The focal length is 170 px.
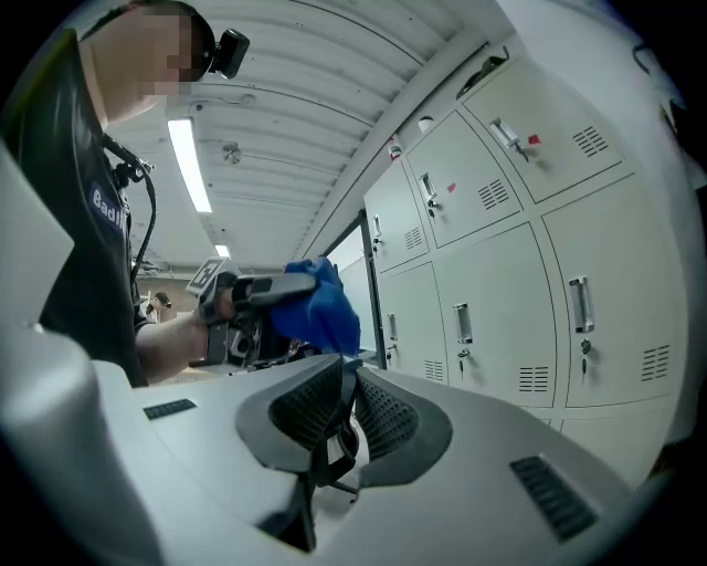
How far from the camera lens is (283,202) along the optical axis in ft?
7.21

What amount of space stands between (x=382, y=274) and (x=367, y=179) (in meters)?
1.46

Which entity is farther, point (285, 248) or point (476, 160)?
point (285, 248)

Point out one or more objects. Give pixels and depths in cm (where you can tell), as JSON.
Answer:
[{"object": "locker doors", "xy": [519, 265]}, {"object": "cloth", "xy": [314, 305], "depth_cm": 16.0}]

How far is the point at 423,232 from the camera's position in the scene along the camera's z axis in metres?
0.53

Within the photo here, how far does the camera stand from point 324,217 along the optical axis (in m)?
2.45

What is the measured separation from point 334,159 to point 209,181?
1.54 metres

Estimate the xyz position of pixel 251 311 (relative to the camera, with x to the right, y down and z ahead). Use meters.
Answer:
(-0.118, 0.039, 0.177)

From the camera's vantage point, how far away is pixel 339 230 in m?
2.74

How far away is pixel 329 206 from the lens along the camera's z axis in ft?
7.43

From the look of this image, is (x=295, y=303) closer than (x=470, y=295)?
Yes

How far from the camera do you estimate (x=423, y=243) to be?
0.53 meters

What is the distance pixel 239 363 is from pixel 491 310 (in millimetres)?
508

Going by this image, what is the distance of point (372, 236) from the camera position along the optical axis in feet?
2.57

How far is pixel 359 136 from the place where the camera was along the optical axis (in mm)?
1369

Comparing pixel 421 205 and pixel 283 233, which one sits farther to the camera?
pixel 283 233

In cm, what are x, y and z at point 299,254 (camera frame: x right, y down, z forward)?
(-117.6, -53.0, 369.8)

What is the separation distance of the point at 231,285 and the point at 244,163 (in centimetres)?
203.5
